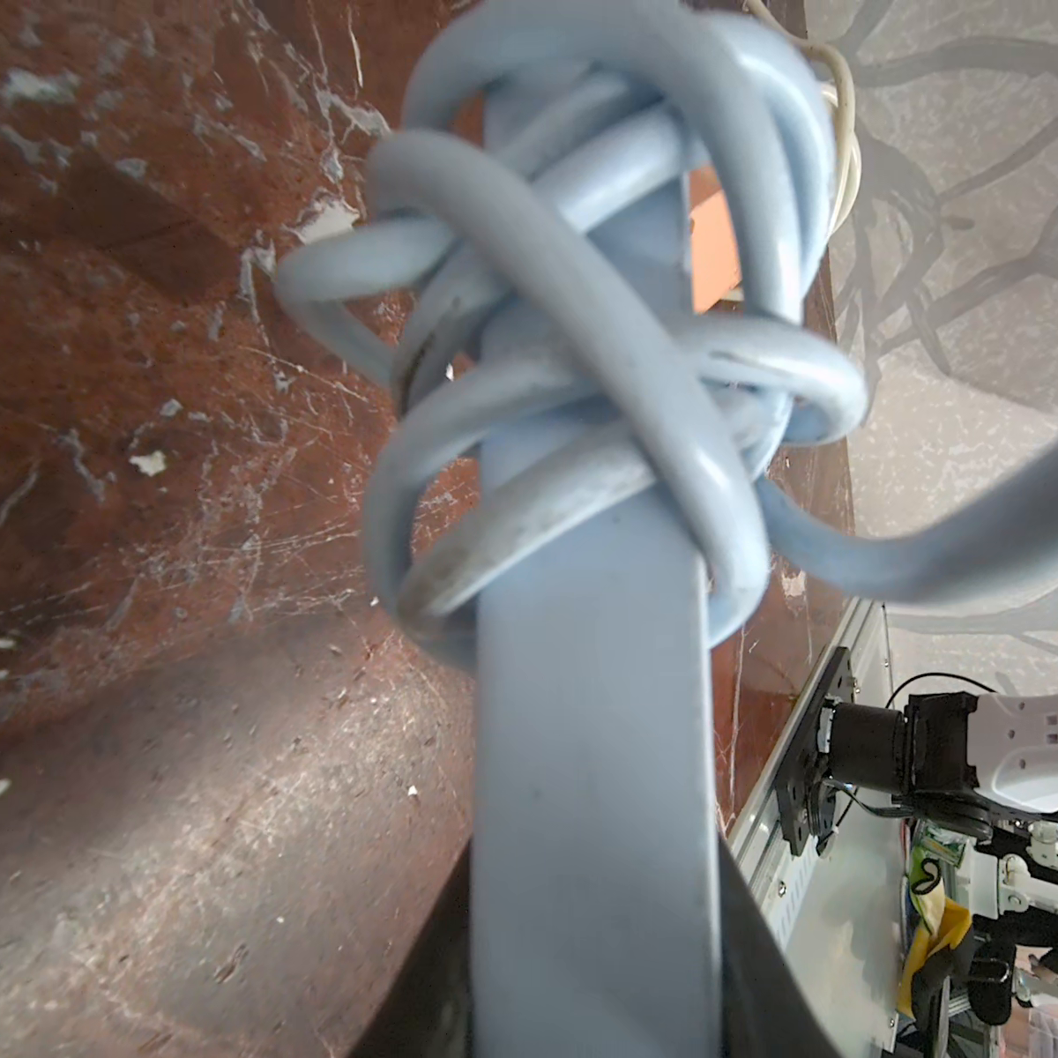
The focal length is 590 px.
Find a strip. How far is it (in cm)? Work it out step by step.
Pixel: (590, 778)
Edge pixels: (475, 774), (712, 773)
Size in pixels = √((712 − 475)² + (774 − 773)²) = 237 px
True size ≈ 2.6 cm
Distance = focal length × true size ÷ size in pixels = 590 × 2.6 ÷ 237 = 6.5 cm
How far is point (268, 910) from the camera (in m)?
0.152
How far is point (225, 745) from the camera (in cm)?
14.4
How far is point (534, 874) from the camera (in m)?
0.063
